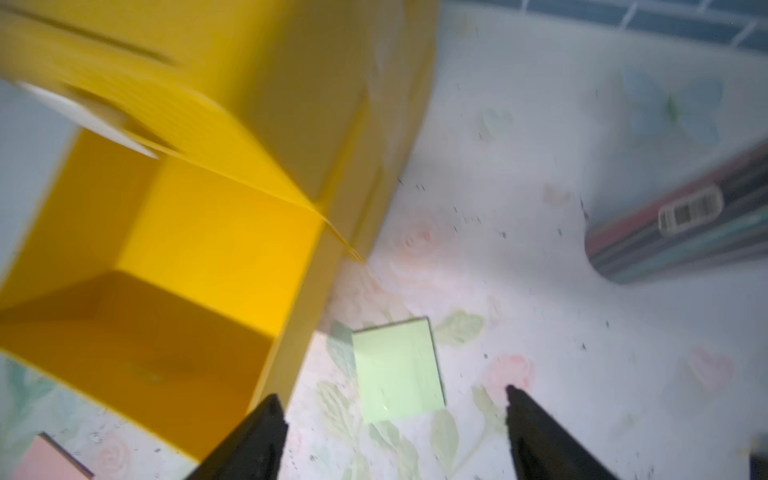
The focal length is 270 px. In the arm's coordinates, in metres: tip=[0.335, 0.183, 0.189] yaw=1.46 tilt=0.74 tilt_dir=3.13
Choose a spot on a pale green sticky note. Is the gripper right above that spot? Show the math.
Pale green sticky note: pixel (398, 379)
Going straight down, the gripper lands at: (405, 355)
Offset right in the image ~ -0.006 m
Offset up in the image ~ -0.020 m
Image right, in the arm's axes = (cos(yaw), sin(yaw)) = (cos(1.46), sin(1.46)) = (0.111, 0.994)
Image up, in the arm's axes = (-sin(yaw), cos(yaw)) = (-0.994, 0.111)
Move = offset right * image right + offset up * image up = -0.006 * (0.111, 0.994) + (-0.020) * (-0.994, 0.111) = (0.019, -0.008) m
New position = tip + move = (0.335, 0.183) + (0.019, -0.008) = (0.354, 0.175) m
Length of the move = sqrt(0.019**2 + (-0.008)**2) = 0.021 m
Lined up (within 0.02 m)? 0.021 >= 0.02, so no
